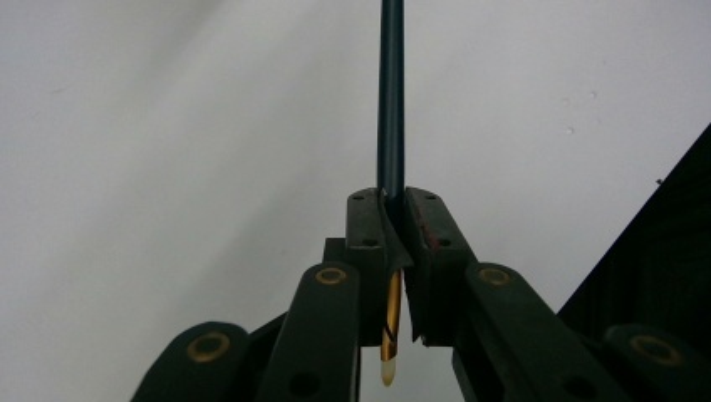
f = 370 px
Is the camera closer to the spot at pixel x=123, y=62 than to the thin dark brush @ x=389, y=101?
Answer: No.
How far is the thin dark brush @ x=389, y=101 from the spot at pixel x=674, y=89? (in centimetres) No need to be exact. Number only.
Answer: 20
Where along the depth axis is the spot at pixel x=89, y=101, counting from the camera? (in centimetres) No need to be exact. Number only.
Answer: 20
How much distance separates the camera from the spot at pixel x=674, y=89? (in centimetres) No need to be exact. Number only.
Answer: 20
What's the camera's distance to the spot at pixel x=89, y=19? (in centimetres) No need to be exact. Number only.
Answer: 20
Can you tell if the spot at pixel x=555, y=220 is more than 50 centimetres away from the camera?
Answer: No.
